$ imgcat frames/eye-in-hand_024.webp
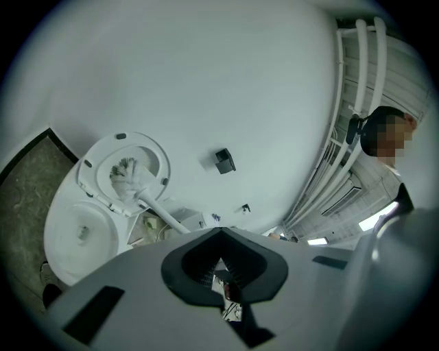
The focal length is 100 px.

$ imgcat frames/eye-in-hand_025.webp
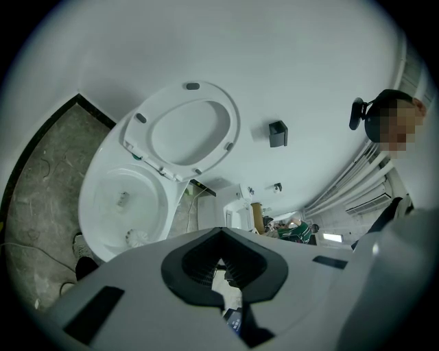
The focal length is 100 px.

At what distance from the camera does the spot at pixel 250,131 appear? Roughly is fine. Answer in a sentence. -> Along the camera's viewing axis, the spot at pixel 250,131 is 0.7m out.
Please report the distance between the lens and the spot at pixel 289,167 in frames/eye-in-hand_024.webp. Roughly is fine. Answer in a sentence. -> Looking through the camera, the spot at pixel 289,167 in frames/eye-in-hand_024.webp is about 1.3m away.
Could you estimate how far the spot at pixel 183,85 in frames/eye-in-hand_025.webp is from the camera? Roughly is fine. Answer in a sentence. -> The spot at pixel 183,85 in frames/eye-in-hand_025.webp appears at a camera distance of 0.2m.
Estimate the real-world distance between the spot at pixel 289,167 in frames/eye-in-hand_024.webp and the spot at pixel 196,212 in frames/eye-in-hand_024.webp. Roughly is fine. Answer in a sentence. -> The vector from the spot at pixel 289,167 in frames/eye-in-hand_024.webp to the spot at pixel 196,212 in frames/eye-in-hand_024.webp has a length of 1.4m.
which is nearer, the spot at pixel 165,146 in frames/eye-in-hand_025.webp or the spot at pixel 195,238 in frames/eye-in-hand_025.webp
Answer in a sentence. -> Of the spot at pixel 165,146 in frames/eye-in-hand_025.webp and the spot at pixel 195,238 in frames/eye-in-hand_025.webp, the shallower in depth is the spot at pixel 195,238 in frames/eye-in-hand_025.webp.
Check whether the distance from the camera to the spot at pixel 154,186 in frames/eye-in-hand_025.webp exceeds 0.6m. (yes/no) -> No.
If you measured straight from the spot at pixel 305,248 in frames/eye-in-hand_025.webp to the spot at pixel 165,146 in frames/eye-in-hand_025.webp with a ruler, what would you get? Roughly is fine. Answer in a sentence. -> A string stretched from the spot at pixel 305,248 in frames/eye-in-hand_025.webp to the spot at pixel 165,146 in frames/eye-in-hand_025.webp would measure 0.5m.
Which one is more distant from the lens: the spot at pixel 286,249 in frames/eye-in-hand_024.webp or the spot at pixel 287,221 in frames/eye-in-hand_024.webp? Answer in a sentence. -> Of the two, the spot at pixel 286,249 in frames/eye-in-hand_024.webp and the spot at pixel 287,221 in frames/eye-in-hand_024.webp, the farther is the spot at pixel 287,221 in frames/eye-in-hand_024.webp.
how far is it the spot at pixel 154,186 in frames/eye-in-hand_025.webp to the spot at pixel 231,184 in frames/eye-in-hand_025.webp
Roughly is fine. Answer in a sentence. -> The direct distance between the spot at pixel 154,186 in frames/eye-in-hand_025.webp and the spot at pixel 231,184 in frames/eye-in-hand_025.webp works out to 1.1m.
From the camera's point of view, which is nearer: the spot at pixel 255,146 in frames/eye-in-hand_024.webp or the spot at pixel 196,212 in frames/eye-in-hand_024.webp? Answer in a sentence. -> In the comparison between the spot at pixel 255,146 in frames/eye-in-hand_024.webp and the spot at pixel 196,212 in frames/eye-in-hand_024.webp, the closer to the camera is the spot at pixel 255,146 in frames/eye-in-hand_024.webp.
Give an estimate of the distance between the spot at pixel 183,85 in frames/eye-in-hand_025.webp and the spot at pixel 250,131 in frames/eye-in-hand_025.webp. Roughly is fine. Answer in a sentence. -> The spot at pixel 183,85 in frames/eye-in-hand_025.webp and the spot at pixel 250,131 in frames/eye-in-hand_025.webp sit about 0.6m from each other.
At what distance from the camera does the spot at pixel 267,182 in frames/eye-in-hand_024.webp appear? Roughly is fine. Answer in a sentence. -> The spot at pixel 267,182 in frames/eye-in-hand_024.webp sits 1.3m from the camera.
